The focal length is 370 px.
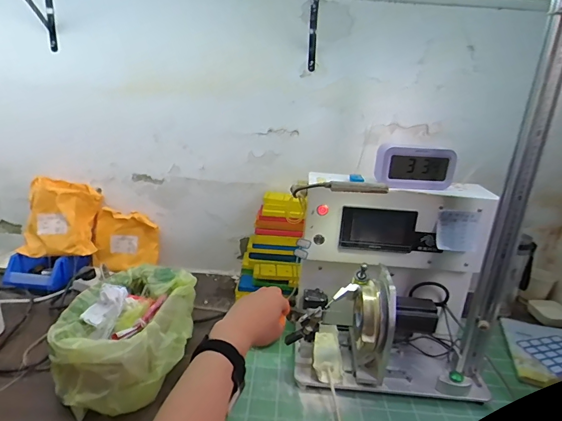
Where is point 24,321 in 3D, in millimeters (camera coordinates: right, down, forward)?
(-527, 228, 768)

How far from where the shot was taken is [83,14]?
830 millimetres

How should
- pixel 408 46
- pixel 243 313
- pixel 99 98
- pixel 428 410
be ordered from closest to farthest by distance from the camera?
pixel 243 313 → pixel 428 410 → pixel 408 46 → pixel 99 98

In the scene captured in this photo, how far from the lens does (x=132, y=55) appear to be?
0.869 m

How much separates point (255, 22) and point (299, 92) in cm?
17.7

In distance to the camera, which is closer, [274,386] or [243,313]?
[243,313]

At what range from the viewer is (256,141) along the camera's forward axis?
0.903 m

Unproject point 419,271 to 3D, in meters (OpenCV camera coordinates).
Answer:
(0.264, 0.116, 0.708)

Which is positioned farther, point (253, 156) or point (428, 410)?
point (253, 156)

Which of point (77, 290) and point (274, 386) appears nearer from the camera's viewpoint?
point (274, 386)

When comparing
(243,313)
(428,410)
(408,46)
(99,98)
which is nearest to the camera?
(243,313)

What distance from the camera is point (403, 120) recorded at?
3.374 ft

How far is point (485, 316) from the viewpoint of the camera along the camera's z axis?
0.633 m

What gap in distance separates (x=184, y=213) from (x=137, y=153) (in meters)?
0.188

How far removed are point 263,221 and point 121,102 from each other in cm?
44.6

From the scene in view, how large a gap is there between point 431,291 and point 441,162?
26.2 centimetres

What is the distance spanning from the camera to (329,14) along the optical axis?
85.7cm

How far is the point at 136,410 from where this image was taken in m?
0.593

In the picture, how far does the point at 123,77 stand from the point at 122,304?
1.742ft

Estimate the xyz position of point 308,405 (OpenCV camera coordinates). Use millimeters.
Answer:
(46, 322, 615)

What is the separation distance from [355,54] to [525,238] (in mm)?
574

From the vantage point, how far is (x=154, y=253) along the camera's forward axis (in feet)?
3.199

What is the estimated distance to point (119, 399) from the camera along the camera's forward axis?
0.574 meters
